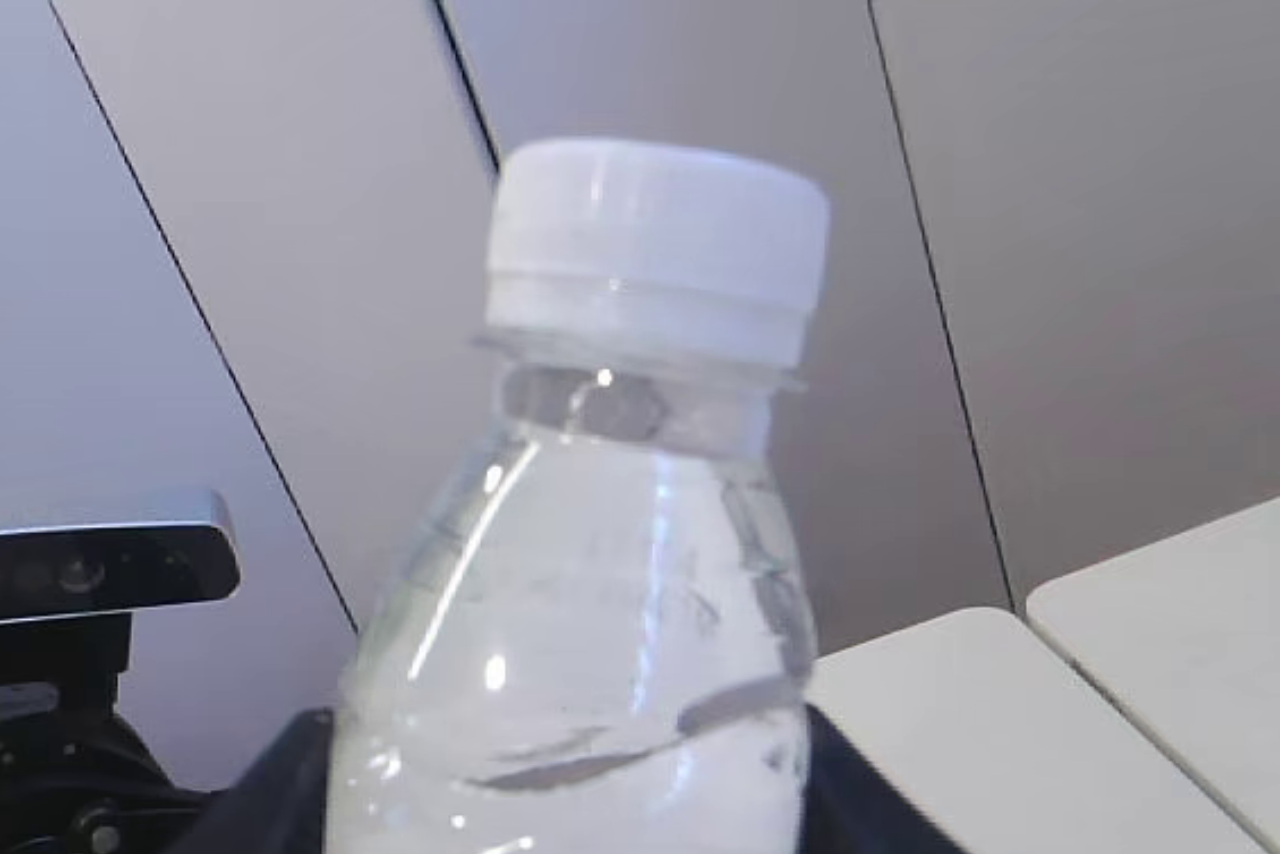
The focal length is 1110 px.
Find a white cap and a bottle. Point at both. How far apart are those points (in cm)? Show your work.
White cap: at (637, 248), depth ≈ 9.7 cm
Bottle: at (567, 780), depth ≈ 9.3 cm
Gap in the image plane ≈ 4.6 cm
Depth gap = 9.7 - 9.3 = 0.4 cm
Distance = √(gap in the image plane² + depth gap²) = √(4.6² + 0.4²) = 4.6 cm
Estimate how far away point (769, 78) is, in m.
1.185
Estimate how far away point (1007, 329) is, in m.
1.303
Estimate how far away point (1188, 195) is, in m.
1.238
